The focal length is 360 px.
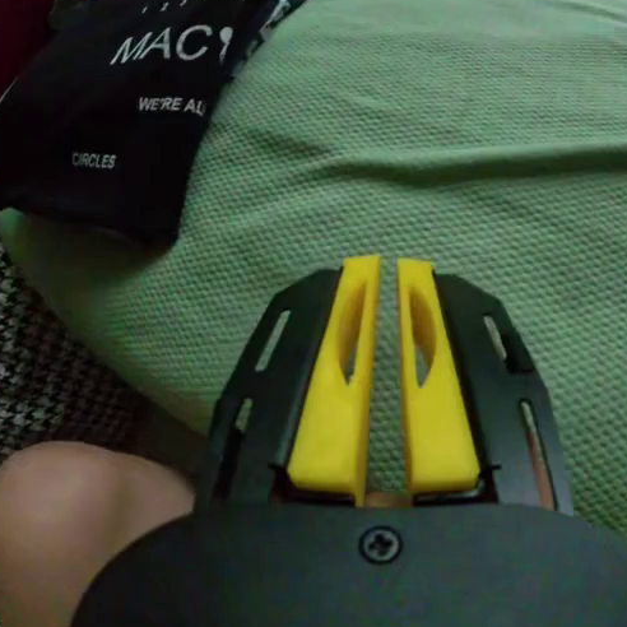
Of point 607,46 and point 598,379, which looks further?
point 607,46

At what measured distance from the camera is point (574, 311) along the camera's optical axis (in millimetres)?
217

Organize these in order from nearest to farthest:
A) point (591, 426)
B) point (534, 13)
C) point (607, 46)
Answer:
point (591, 426)
point (607, 46)
point (534, 13)

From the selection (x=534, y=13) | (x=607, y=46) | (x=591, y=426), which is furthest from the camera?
(x=534, y=13)

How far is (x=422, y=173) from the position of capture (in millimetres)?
281

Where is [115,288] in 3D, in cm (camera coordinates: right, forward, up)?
(-22.4, 37.6, 2.3)

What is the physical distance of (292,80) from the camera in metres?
0.358

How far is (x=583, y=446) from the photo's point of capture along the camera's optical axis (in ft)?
0.616

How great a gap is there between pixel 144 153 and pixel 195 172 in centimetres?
6.1

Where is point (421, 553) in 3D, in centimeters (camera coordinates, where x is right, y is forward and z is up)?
(1.4, 4.7, -3.7)

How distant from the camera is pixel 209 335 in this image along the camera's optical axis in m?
0.324

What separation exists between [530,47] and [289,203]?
33.9cm

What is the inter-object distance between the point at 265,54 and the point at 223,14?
0.095 meters

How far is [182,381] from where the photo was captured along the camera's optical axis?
332 millimetres

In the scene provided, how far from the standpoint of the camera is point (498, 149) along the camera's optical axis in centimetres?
25.8

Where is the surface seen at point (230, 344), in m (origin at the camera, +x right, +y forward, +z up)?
(-0.074, 0.313, -0.027)

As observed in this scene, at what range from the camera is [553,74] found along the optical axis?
26.9cm

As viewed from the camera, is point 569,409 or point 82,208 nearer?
point 569,409

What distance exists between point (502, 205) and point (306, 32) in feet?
1.176

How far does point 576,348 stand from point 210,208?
35.4cm

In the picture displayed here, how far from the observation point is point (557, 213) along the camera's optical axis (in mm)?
238

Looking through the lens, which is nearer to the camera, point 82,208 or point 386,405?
point 386,405

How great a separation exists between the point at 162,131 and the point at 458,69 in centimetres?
32.0
